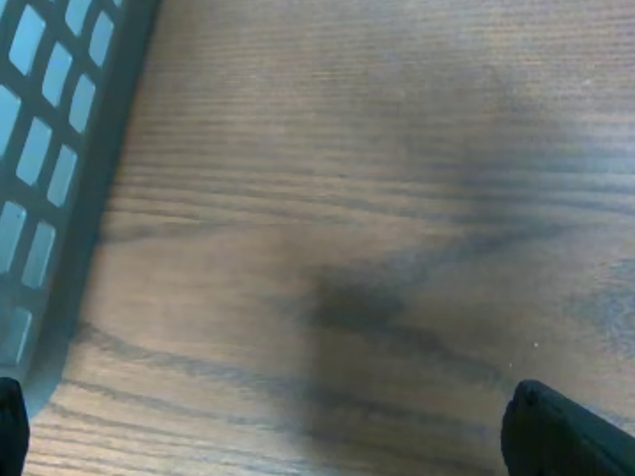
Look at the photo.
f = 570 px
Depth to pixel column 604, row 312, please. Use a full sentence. In camera coordinates, pixel column 604, row 312 has a depth of 220 mm.
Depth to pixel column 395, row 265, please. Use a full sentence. In camera coordinates, pixel column 395, row 265 has a depth of 240 mm.
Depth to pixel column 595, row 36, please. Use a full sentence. In camera coordinates, pixel column 595, row 36 has a depth of 257 mm.
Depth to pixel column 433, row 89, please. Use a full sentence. In camera coordinates, pixel column 433, row 89 has a depth of 263 mm.
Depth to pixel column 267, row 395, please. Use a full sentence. In camera coordinates, pixel column 267, row 395 has a depth of 232 mm.
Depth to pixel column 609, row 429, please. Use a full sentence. In camera coordinates, pixel column 609, row 429 has a depth of 80 mm.
